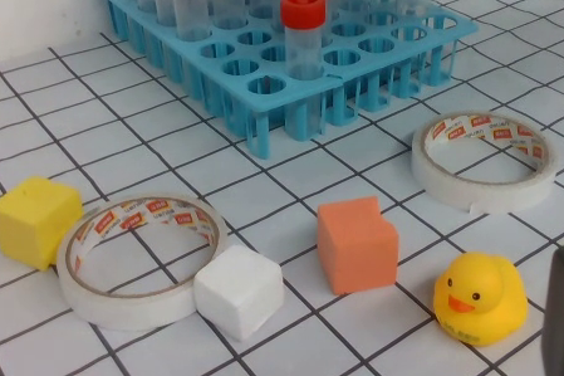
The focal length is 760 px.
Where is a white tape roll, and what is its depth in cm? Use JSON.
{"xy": [479, 198], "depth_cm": 47.6}
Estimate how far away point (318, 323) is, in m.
0.40
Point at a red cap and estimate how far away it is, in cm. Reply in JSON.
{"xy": [303, 4], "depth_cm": 49.8}
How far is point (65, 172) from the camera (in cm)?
51.8
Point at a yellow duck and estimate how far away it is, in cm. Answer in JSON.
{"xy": [479, 299], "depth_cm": 37.2}
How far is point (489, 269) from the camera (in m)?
0.38
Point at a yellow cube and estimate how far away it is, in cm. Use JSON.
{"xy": [34, 214], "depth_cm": 42.2}
